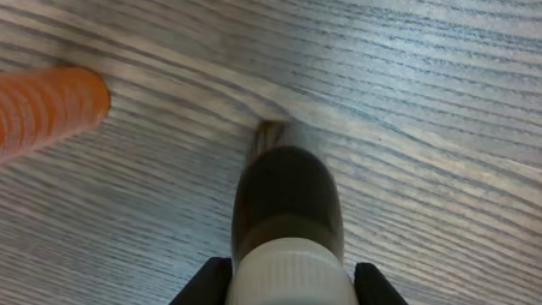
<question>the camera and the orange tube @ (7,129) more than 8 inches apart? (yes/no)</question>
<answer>no</answer>
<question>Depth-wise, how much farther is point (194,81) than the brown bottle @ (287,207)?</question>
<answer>2.7 inches</answer>
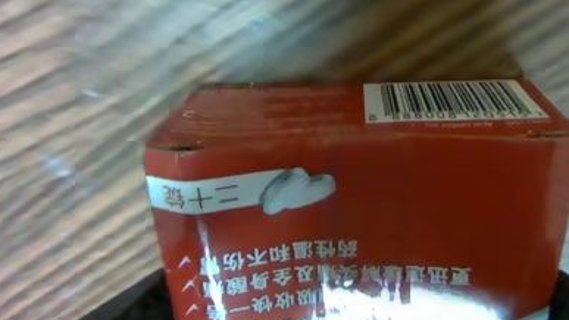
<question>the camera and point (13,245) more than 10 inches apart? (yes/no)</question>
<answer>no</answer>
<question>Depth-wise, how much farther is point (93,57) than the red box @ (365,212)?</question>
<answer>1.3 inches</answer>
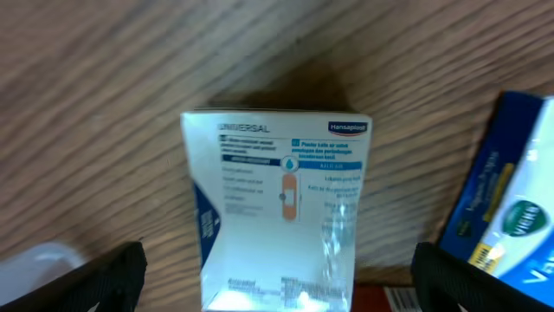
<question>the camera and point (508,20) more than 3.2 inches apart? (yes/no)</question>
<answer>yes</answer>
